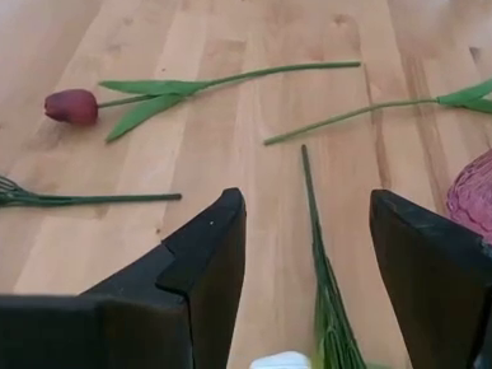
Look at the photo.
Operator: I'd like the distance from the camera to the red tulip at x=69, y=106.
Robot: 371 millimeters
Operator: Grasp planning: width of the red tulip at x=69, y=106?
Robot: 31 millimeters
